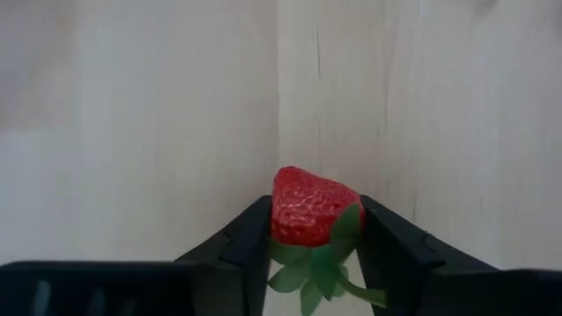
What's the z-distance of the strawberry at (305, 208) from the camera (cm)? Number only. 9.1
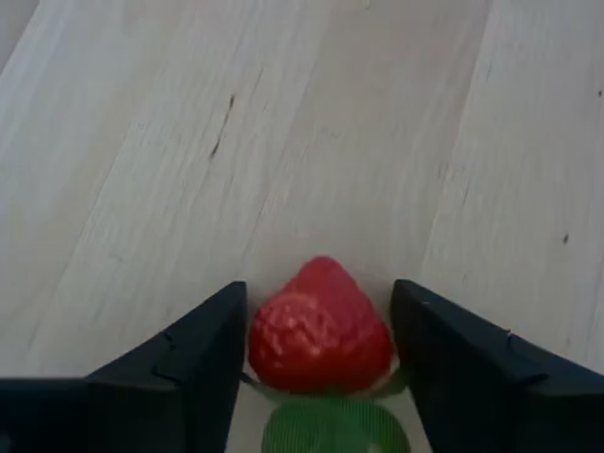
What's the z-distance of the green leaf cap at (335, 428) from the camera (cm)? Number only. 10.2
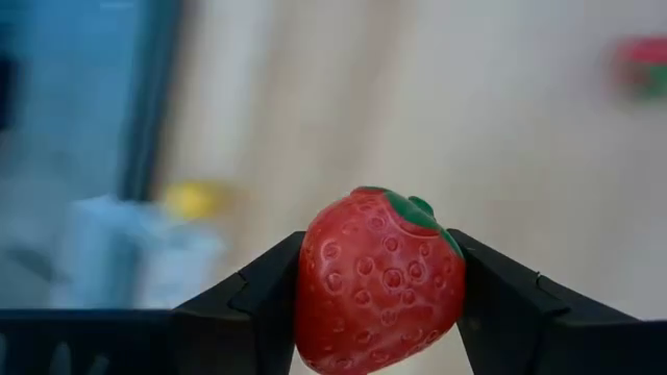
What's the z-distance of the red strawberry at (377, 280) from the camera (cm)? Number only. 7.8
